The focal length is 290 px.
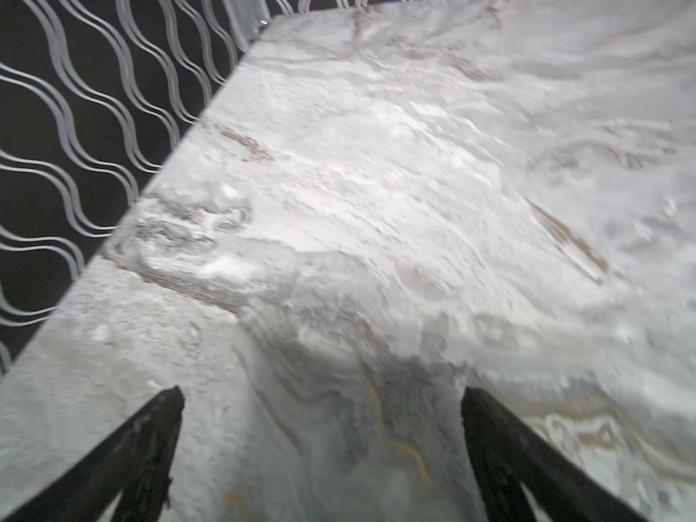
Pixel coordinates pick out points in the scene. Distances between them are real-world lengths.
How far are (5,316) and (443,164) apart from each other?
1.102ft

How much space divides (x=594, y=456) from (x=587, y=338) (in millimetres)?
42

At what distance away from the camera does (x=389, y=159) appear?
0.674 feet

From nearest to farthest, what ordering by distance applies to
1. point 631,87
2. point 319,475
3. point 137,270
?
point 319,475
point 137,270
point 631,87

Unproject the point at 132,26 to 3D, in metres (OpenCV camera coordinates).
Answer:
(-0.210, -0.213, 0.255)

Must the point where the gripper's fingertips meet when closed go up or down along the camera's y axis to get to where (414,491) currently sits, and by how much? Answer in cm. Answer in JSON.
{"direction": "down", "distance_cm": 3.4}

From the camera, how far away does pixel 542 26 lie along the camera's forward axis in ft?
0.863

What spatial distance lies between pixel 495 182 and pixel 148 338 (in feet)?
0.726

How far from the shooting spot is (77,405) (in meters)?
0.145

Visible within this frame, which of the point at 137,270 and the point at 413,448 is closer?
the point at 413,448

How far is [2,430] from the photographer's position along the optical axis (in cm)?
14.3

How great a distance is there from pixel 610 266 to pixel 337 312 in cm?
13.2

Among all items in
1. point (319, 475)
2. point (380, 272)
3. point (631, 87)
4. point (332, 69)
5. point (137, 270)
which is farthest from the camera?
point (332, 69)

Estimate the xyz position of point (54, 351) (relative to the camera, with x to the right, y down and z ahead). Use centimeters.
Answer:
(-17.5, 5.1, 16.2)

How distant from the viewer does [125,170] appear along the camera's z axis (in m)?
0.271

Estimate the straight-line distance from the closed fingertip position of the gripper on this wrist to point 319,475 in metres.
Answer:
0.043

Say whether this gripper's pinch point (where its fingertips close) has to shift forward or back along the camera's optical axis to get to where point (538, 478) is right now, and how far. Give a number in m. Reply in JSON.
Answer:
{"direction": "back", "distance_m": 0.025}

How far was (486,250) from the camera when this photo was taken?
16.2 centimetres

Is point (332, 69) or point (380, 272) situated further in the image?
point (332, 69)

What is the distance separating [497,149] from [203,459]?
0.231m

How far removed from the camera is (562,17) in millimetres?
266

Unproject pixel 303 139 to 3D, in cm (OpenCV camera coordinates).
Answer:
(-3.7, -9.3, 23.0)

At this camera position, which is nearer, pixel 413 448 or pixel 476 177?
pixel 413 448

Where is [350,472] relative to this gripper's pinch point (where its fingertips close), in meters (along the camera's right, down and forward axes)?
(0.009, 0.033, 0.025)

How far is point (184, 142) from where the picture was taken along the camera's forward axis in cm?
25.2

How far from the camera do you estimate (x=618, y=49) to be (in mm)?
232

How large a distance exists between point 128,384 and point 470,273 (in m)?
0.187
